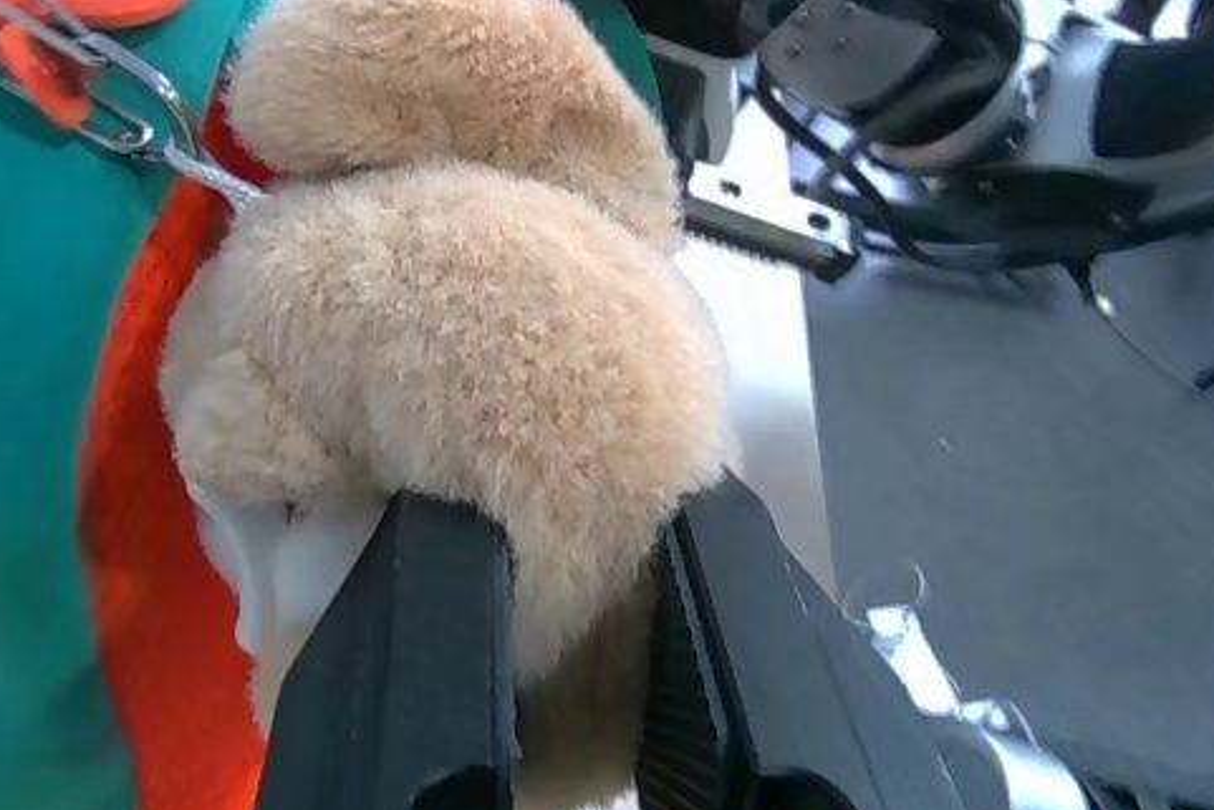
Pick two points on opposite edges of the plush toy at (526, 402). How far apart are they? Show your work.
Physical span ≈ 5.2 cm
Opposite edges: (175, 318), (728, 451)
Apparent span = √((728 - 175)² + (451 - 318)²) = 569 px
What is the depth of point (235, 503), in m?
0.088
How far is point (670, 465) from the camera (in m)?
0.076
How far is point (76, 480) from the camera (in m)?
0.110
